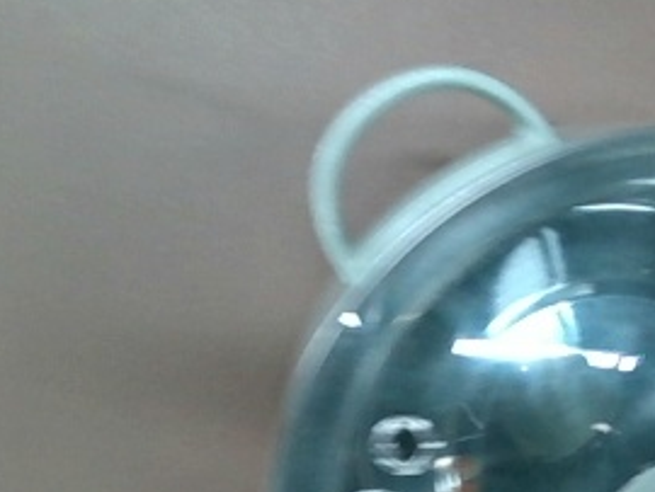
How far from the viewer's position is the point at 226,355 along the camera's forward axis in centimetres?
39.6

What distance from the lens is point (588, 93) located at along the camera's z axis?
1.251 feet

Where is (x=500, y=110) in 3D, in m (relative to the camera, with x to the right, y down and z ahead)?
(0.070, -0.054, 0.380)

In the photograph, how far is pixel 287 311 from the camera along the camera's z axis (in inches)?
15.49

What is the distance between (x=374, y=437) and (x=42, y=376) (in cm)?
18.9

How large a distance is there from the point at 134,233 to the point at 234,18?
92mm

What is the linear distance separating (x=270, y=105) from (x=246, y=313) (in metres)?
0.083

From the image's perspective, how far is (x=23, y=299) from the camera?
398 millimetres

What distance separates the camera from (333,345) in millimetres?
257

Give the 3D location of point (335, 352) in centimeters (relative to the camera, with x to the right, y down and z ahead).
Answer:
(0.3, 2.9, 25.7)

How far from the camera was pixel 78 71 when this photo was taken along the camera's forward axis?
0.390 meters

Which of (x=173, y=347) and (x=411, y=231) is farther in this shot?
(x=173, y=347)

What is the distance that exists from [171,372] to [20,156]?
99 mm

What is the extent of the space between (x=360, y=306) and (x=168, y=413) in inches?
6.68

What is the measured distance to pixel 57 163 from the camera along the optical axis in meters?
0.393

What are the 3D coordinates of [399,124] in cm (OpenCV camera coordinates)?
(2.9, -4.7, 38.5)

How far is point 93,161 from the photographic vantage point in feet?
1.287

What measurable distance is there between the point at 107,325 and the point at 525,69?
196mm

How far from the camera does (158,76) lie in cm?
38.9

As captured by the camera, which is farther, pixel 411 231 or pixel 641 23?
pixel 641 23
